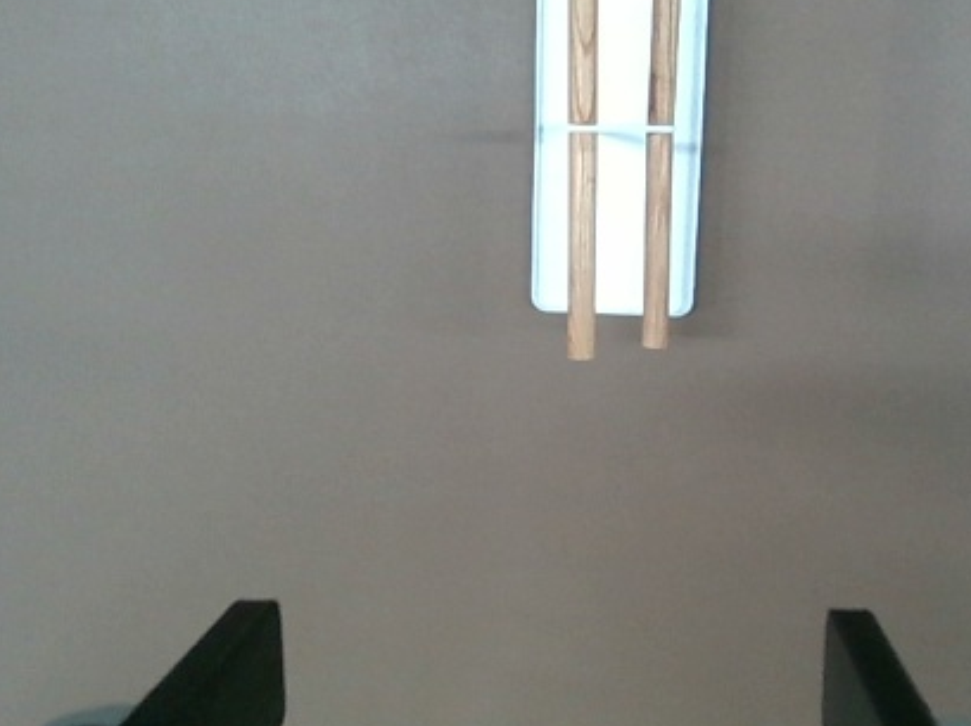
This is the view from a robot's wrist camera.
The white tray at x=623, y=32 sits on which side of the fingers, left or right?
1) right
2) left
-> 1) right
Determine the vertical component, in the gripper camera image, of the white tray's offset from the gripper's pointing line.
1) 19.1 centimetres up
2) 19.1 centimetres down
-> 1) 19.1 centimetres up
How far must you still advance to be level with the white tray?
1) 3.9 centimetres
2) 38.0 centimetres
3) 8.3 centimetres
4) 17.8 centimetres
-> 2) 38.0 centimetres
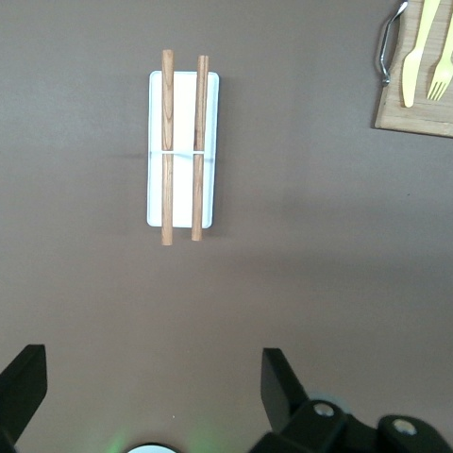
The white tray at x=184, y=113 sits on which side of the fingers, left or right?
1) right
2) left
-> 1) right
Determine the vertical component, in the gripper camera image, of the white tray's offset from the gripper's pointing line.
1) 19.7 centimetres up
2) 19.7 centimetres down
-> 1) 19.7 centimetres up
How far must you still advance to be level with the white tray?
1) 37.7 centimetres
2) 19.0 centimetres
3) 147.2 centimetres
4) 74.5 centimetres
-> 1) 37.7 centimetres
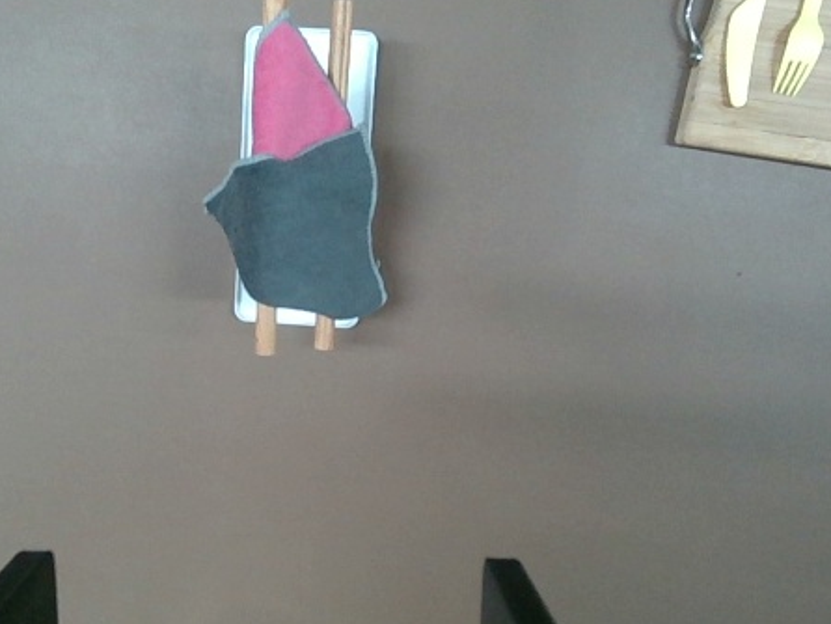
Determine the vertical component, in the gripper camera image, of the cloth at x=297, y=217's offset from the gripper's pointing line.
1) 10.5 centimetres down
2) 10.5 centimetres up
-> 2) 10.5 centimetres up
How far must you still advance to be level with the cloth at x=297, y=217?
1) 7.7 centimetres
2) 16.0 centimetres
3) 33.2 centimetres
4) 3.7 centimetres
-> 3) 33.2 centimetres
